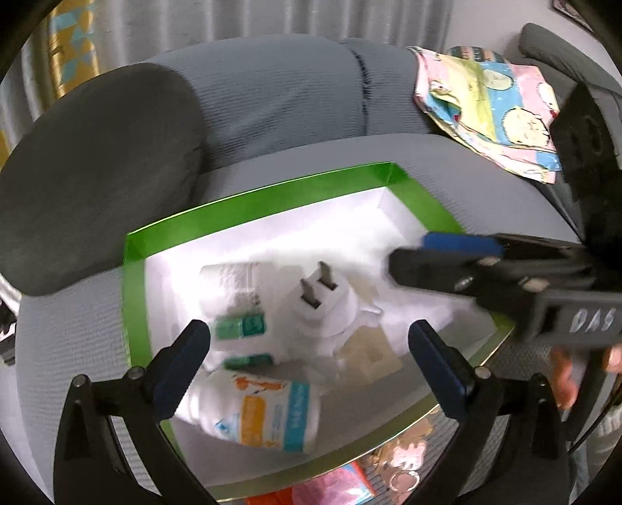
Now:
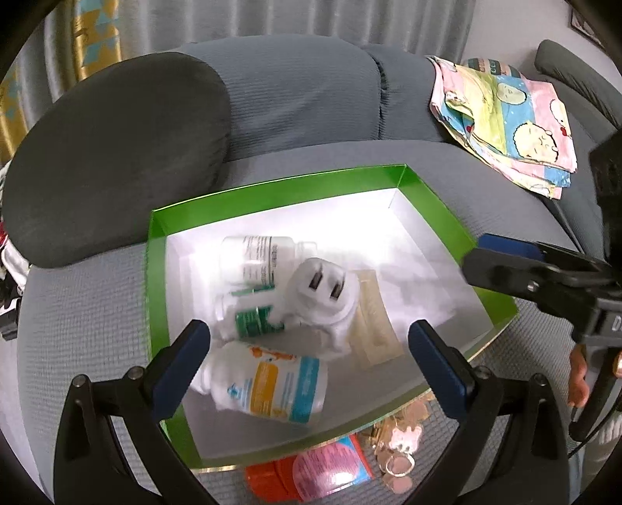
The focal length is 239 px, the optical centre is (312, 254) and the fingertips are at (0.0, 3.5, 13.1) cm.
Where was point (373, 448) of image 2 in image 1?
[375, 466]
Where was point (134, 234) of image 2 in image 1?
[113, 258]
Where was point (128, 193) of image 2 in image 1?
[105, 215]
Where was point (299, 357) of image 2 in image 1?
[288, 385]
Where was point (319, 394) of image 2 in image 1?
[312, 420]
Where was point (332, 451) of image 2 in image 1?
[332, 475]
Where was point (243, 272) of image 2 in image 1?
[222, 300]
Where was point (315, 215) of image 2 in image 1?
[301, 223]
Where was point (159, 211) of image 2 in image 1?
[135, 234]
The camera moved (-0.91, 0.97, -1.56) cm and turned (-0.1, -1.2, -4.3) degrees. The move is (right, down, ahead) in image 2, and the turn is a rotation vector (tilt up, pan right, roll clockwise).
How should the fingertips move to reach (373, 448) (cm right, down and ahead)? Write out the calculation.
Same point in image 1: (375, 466)
Lens distortion: too large to triangulate
Depth by eye ≈ 12.1 cm
Right of the camera ≈ 4.3 cm
Down from the camera ≈ 13.6 cm
Offset = (right, down, depth) - fingertips = (4.3, 13.6, 12.1) - (0.0, 3.5, 13.1) = (4.3, 10.1, -1.0) cm
Between the fingers? no
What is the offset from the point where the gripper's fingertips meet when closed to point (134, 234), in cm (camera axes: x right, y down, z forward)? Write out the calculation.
Same point in image 1: (113, 258)
Lens distortion: too large to triangulate
Depth by eye ≈ 21.3 cm
Right of the camera ≈ -20.0 cm
Down from the camera ≈ -2.2 cm
Offset = (right, down, depth) - fingertips = (-20.0, -2.2, 21.3) - (0.0, 3.5, 13.1) = (-20.0, -5.7, 8.2) cm
Between the fingers? no
